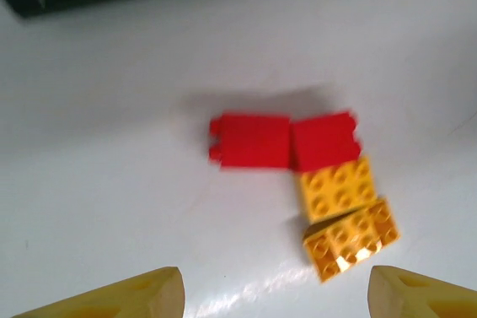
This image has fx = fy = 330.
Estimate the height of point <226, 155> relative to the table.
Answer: 1.2 in
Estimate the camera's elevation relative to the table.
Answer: 8.3 in
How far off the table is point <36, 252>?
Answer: 0.0 in
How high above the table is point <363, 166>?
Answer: 0.8 in
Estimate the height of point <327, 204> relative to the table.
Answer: 0.9 in
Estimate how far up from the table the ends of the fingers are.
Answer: 4.9 in
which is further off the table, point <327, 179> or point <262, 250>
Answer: point <327, 179>
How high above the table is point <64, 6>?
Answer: 1.1 in
